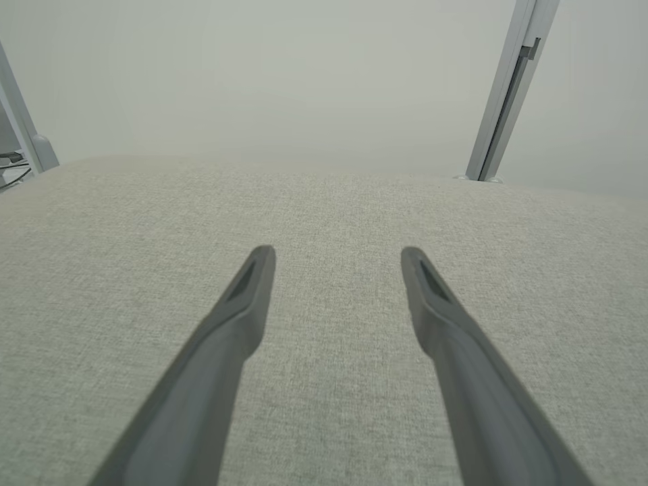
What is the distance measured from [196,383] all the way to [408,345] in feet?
0.489

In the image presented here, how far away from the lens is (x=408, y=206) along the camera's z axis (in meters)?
0.315

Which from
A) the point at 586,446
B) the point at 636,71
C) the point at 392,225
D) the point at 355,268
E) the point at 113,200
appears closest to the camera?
the point at 586,446

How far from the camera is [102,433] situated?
0.157m

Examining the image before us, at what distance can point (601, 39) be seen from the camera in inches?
19.61

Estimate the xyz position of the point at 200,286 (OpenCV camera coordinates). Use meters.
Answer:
(-0.083, 0.029, 0.228)

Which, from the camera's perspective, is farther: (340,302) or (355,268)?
(355,268)

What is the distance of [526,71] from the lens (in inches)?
21.63

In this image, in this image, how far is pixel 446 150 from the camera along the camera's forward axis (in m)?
0.649

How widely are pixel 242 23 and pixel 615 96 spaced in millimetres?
686

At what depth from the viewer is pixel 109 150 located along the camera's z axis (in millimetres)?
792

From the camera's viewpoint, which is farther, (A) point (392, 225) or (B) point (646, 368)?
(A) point (392, 225)

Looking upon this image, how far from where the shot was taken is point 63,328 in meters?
0.203

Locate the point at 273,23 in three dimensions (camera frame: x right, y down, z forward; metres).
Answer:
(-0.088, -0.384, 0.567)

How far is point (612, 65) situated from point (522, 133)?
17.8 cm

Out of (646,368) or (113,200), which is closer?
(646,368)

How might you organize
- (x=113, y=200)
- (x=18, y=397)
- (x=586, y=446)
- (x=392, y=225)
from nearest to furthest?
(x=586, y=446), (x=18, y=397), (x=392, y=225), (x=113, y=200)

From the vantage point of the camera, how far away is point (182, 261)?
24.8cm

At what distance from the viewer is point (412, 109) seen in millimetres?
612

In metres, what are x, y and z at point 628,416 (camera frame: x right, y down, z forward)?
(0.157, 0.090, 0.155)

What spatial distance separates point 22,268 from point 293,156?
0.530 metres

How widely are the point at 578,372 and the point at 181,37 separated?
74.4cm

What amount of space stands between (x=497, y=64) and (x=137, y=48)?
671 mm
